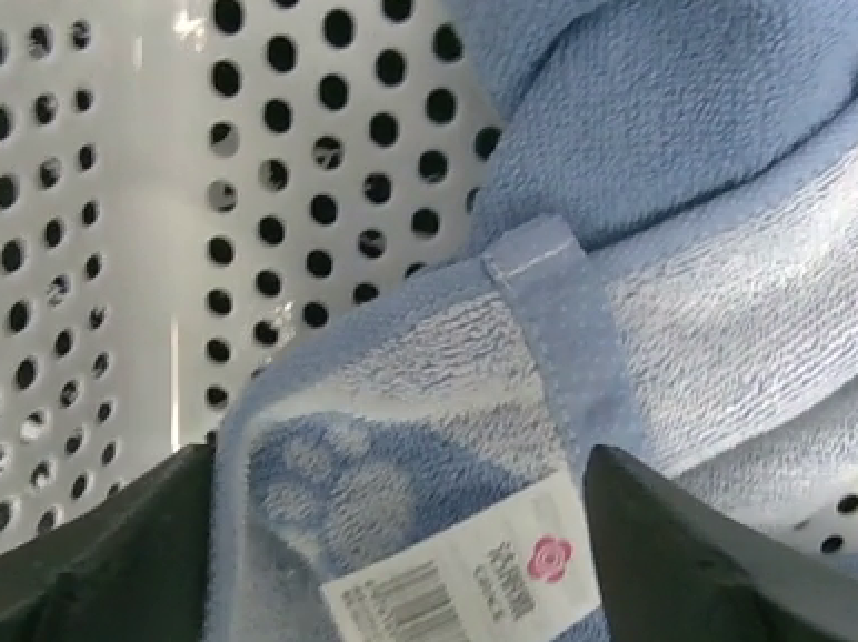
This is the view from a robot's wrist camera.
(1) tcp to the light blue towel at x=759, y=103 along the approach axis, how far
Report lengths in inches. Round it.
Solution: 2 inches.
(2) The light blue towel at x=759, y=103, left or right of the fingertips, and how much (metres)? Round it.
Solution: Right 0.06 metres.
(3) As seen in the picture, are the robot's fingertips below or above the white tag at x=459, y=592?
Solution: Above.
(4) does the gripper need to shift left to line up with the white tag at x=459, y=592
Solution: No.
